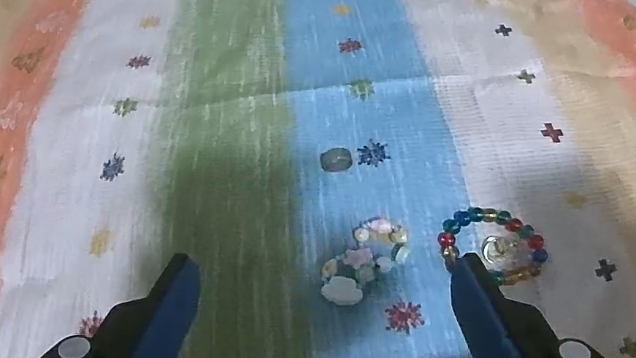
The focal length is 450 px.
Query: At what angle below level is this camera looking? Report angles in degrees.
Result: 58
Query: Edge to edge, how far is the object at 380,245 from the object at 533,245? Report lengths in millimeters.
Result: 21
